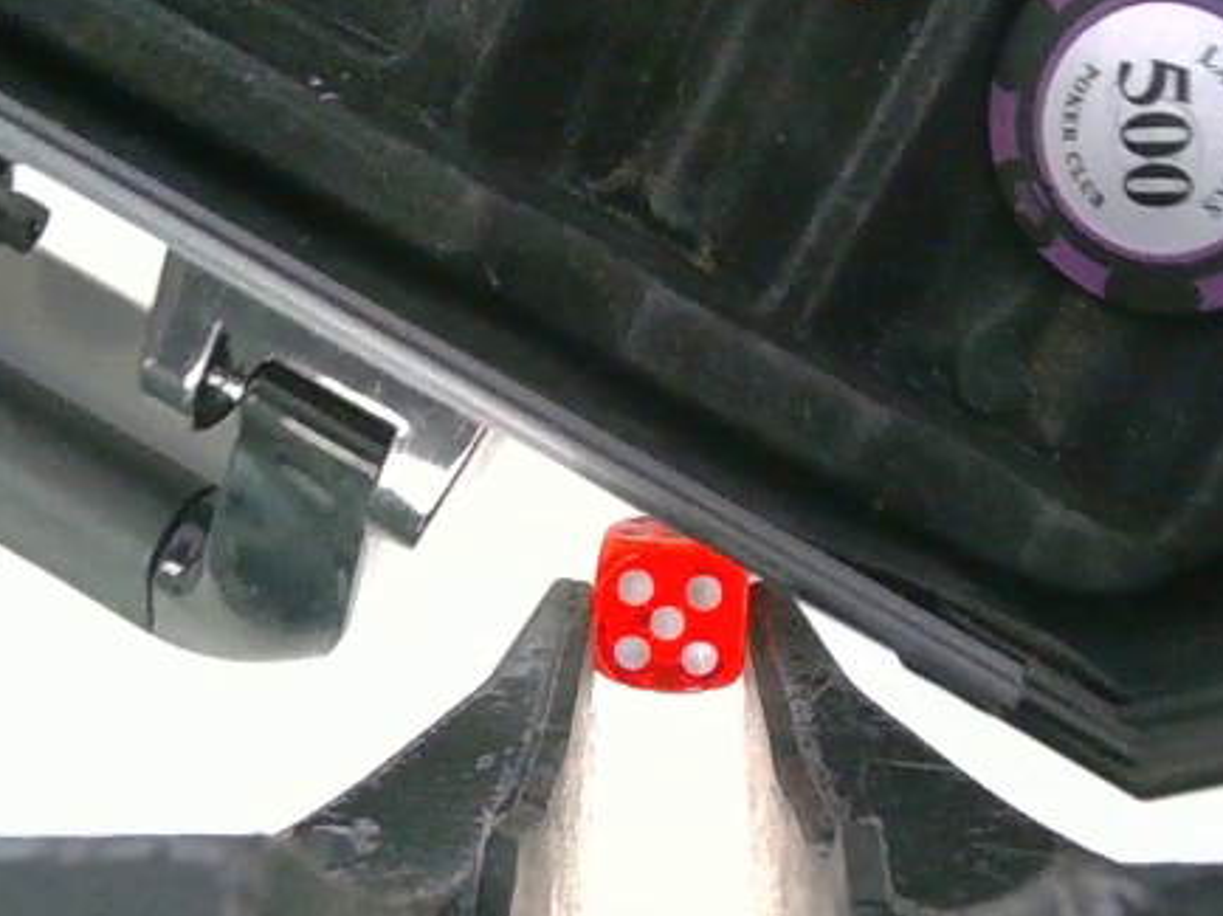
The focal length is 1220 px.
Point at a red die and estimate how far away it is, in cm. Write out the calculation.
Pixel: (672, 590)
Endpoints: (596, 604), (748, 604)
Span in the image = 748 - 596 = 152 px
Physical span ≈ 1.6 cm
Distance from the camera = focal length * physical span / span in the image = 1220 * 1.6 / 152 = 12.8 cm
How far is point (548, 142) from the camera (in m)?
0.146
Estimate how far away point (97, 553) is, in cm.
15.4
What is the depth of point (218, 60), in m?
0.121
